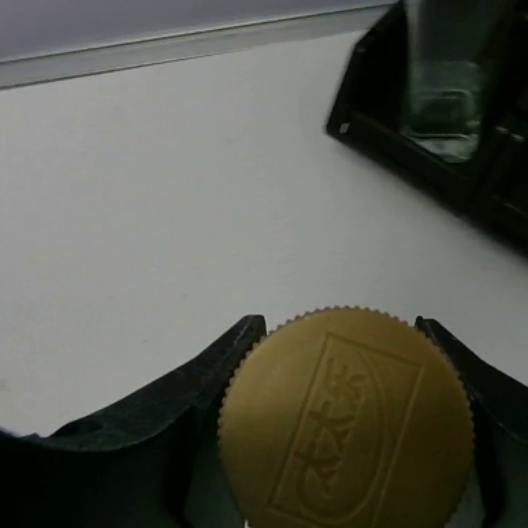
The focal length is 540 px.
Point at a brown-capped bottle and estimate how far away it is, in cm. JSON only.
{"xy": [346, 453], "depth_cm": 6.9}
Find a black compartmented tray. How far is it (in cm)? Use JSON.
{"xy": [378, 81], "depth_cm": 39.2}
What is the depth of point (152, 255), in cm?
39.6
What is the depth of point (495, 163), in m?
0.339
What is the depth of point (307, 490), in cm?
6.9
